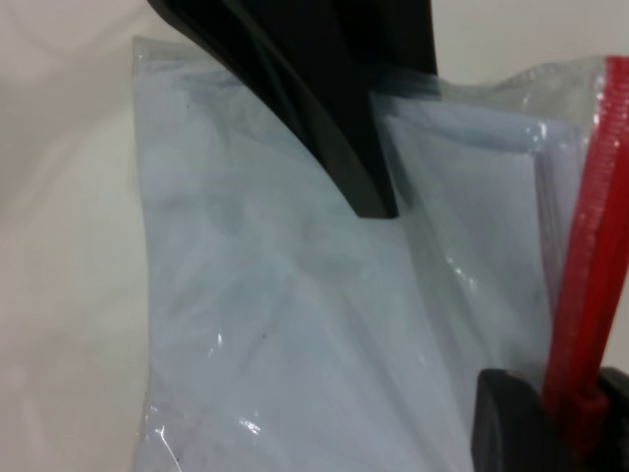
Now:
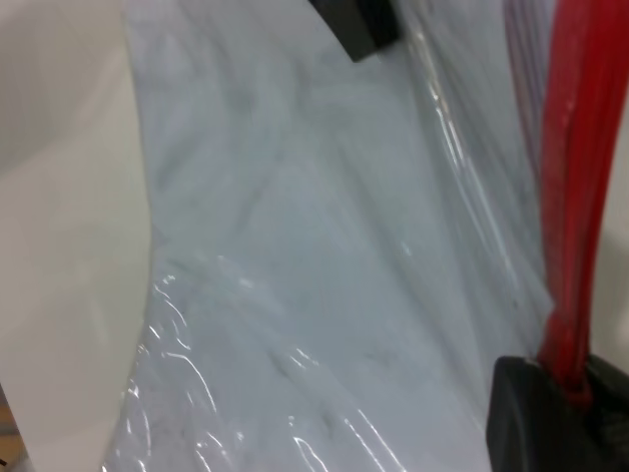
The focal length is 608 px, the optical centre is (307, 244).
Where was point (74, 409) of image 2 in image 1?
out of view
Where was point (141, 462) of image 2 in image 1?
out of view
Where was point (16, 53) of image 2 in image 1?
out of view
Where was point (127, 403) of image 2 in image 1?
out of view
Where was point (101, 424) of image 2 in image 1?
out of view
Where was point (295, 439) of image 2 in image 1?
out of view
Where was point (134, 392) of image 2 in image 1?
out of view
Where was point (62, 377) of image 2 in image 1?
out of view
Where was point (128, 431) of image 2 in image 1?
out of view
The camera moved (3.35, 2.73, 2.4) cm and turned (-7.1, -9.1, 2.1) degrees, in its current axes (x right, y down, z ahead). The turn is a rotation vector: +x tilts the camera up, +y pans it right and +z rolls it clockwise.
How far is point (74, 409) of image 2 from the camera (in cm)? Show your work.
In image 1: out of view, so can't triangulate
Estimated depth ≈ 32.5 cm
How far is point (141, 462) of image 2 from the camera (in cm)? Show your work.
In image 1: out of view, so can't triangulate
Estimated depth ≈ 30.1 cm
